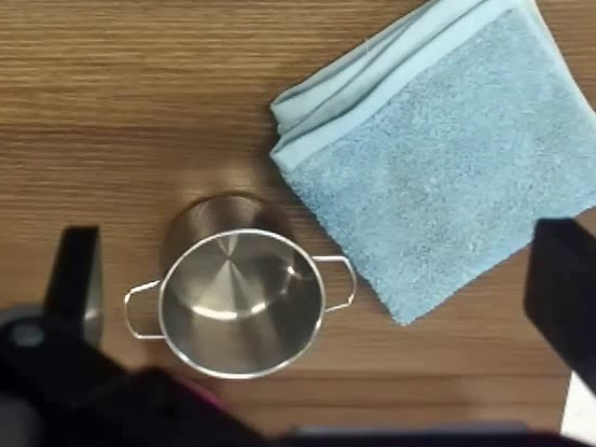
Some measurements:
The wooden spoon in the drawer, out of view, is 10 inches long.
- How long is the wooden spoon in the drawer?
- 10 inches
- how far the surface at <379, 304> from the surface at <169, 119>
(in millimeters) Format: JSON
- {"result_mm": 203}
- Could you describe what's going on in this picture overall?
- A shiny metal pot with two wire handles stands on a brown wood-grain surface, with a folded light blue cloth lying beside it. Dark, out-of-focus parts, probably the gripper's, intrude at the left, right and bottom edges.
- The surface at <52, 307> to the table at pixel <10, 63>, how far (millimeters)? Format: JSON
- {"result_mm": 402}
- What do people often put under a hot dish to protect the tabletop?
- A trivet
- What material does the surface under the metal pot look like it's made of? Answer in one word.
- Wood
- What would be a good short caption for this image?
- A small two-handled metal pot beside a folded blue cloth on a wood-grain surface.
- Is the table at pixel <10, 63> further back in the scene than the surface at <379, 304>? Format: JSON
- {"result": false}
- Along the viewing direction, how far away is the surface at <176, 151> (millimeters)? Format: JSON
- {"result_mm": 520}
